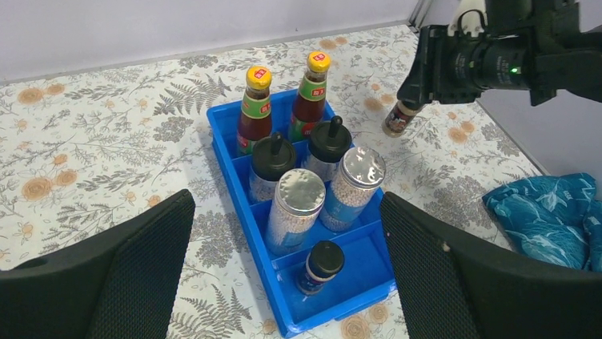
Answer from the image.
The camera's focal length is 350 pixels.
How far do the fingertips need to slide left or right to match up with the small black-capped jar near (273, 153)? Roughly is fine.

left by 1 inch

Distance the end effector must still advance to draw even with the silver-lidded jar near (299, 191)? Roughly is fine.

5 inches

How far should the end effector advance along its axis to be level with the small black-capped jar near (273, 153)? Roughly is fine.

8 inches

